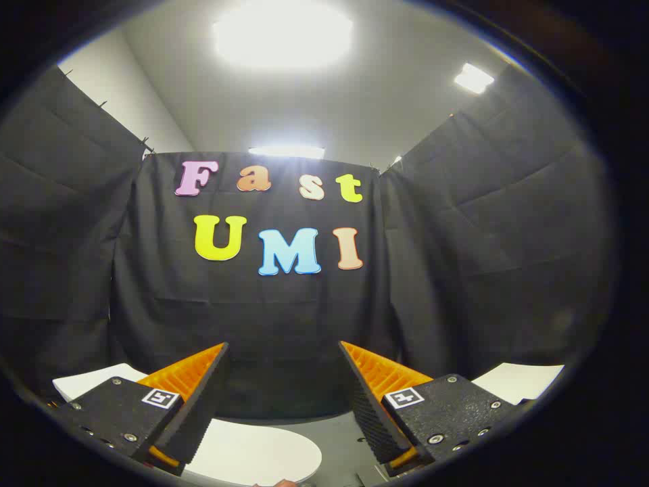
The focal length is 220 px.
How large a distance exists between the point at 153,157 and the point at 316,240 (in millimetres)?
1472

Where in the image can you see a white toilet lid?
[256, 452]

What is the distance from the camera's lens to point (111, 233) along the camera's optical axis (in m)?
0.843

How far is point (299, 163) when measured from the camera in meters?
1.702

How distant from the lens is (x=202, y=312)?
40.51 inches

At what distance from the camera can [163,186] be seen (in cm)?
118.5

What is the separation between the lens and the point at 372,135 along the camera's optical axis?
2982 millimetres

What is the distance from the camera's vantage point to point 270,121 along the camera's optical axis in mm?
2728

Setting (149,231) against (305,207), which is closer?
(149,231)

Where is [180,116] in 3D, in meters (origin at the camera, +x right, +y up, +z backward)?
(-2.055, 2.280, -2.291)

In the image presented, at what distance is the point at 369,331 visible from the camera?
49.38 inches

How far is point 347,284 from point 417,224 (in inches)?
23.88

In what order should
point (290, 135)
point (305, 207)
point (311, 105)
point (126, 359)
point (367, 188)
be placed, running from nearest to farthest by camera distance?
1. point (126, 359)
2. point (305, 207)
3. point (367, 188)
4. point (311, 105)
5. point (290, 135)

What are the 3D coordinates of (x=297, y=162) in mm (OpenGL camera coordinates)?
(-204, 761, -1699)

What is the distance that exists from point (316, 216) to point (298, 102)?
2.127 metres

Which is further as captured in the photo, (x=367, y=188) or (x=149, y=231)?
(x=367, y=188)

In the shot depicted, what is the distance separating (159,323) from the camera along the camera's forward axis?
890 millimetres

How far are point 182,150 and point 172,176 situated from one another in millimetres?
2257
